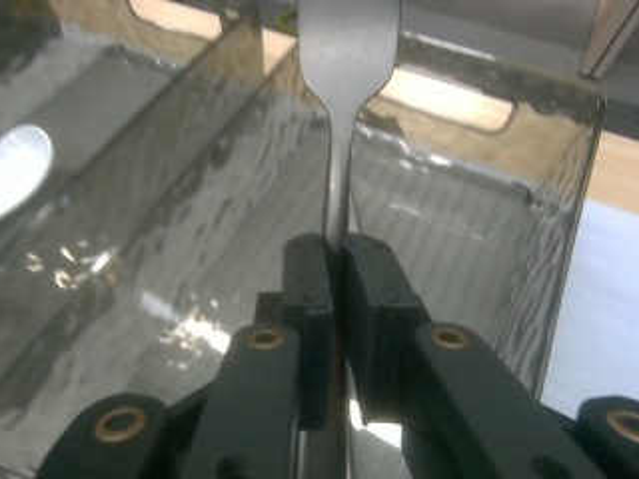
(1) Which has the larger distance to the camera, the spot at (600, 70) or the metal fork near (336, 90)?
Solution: spot at (600, 70)
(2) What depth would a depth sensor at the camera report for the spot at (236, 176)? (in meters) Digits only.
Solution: 0.226
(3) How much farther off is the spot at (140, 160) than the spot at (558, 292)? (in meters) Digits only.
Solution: 0.053
